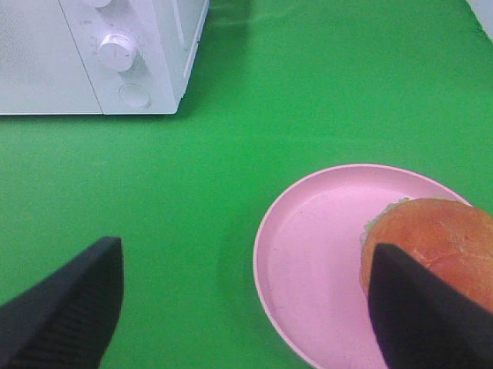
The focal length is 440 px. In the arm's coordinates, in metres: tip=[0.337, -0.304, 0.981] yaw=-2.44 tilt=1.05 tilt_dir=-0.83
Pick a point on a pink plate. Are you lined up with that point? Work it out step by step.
Pink plate: pixel (321, 260)
Where the gripper would land if lowered straight down: below the picture
Offset right in the picture ≈ 0.053 m
Offset up in the picture ≈ 0.125 m
Picture right, in the arm's axes = (cos(yaw), sin(yaw)) = (cos(-2.44), sin(-2.44)) = (-0.764, -0.645)
Picture up, in the arm's axes = (-sin(yaw), cos(yaw)) = (0.645, -0.764)
Move = offset right × picture right + offset up × picture up = 0.053 × (-0.764, -0.645) + 0.125 × (0.645, -0.764) = (0.040, -0.130) m
Goal = tip + move = (0.337, -0.304) + (0.040, -0.130) = (0.377, -0.434) m
Distance to move = √(0.040² + (-0.130)²) = 0.136 m
Lined up (within 0.02 m)? 0.136 ≥ 0.02, so no
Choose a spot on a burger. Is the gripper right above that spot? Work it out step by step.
Burger: pixel (444, 252)
Where the gripper would land if lowered straight down: below the picture
Offset right in the picture ≈ 0.120 m
Offset up in the picture ≈ 0.080 m
Picture right, in the arm's axes = (cos(yaw), sin(yaw)) = (cos(-2.44), sin(-2.44)) = (-0.764, -0.645)
Picture up, in the arm's axes = (-sin(yaw), cos(yaw)) = (0.645, -0.764)
Move = offset right × picture right + offset up × picture up = 0.120 × (-0.764, -0.645) + 0.080 × (0.645, -0.764) = (-0.040, -0.139) m
Goal = tip + move = (0.337, -0.304) + (-0.040, -0.139) = (0.297, -0.443) m
Distance to move = √((-0.040)² + (-0.139)²) = 0.145 m
Lined up (within 0.02 m)? 0.145 ≥ 0.02, so no
